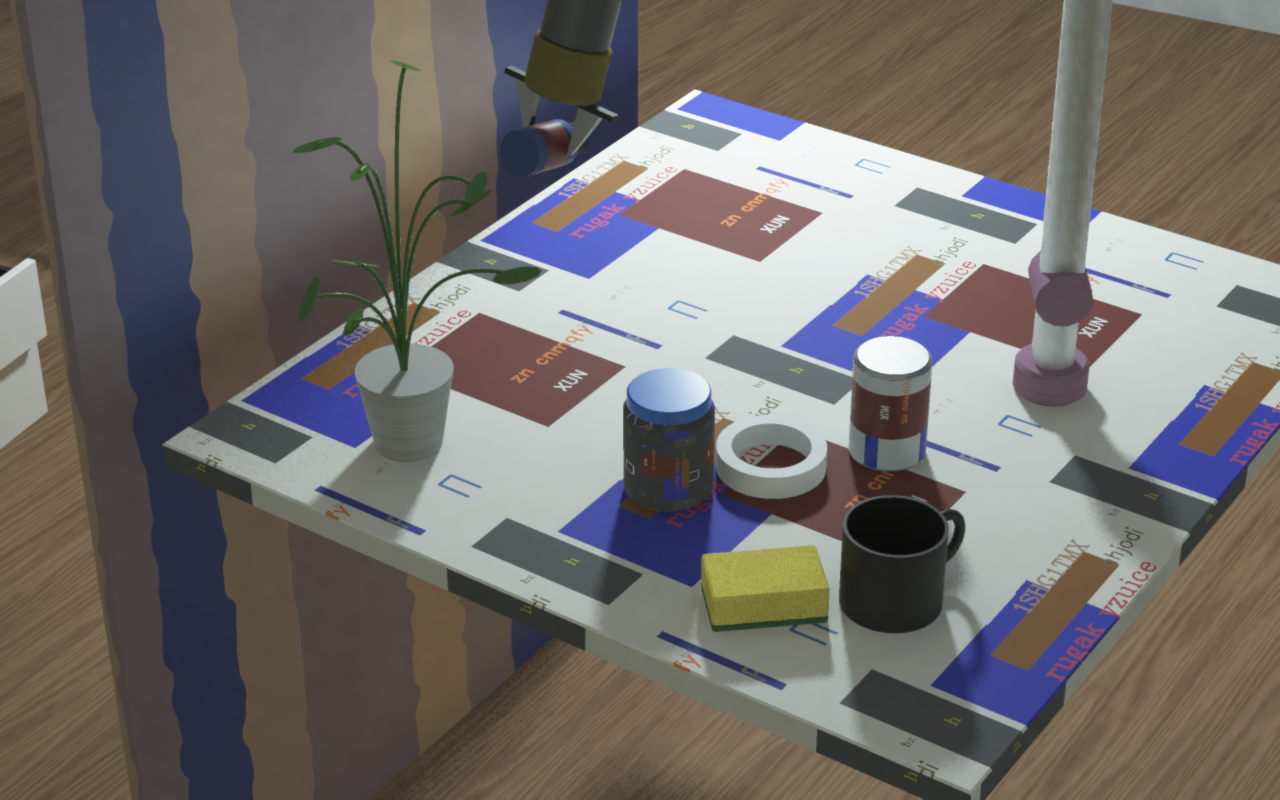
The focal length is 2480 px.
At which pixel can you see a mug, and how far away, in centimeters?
(903, 578), 211.2 centimeters

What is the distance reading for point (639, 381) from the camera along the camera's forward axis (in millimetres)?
2276

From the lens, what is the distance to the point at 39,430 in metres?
3.788

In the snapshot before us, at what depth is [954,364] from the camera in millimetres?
2507

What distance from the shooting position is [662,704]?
3.248 m

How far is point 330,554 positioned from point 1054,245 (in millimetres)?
956

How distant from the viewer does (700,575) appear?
2.214m

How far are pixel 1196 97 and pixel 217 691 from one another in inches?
104.94

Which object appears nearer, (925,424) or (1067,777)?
(925,424)

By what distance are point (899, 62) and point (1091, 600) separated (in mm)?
2816

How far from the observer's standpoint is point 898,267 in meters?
2.670

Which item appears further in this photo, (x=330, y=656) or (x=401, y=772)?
(x=401, y=772)

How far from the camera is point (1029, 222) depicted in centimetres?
275.3

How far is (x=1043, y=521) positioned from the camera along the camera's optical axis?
89.82 inches

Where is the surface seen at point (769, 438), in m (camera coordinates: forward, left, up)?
(2.384, -0.125, -0.037)

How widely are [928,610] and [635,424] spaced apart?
31.9 cm

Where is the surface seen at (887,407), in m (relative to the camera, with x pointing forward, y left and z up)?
(2.304, -0.230, -0.007)
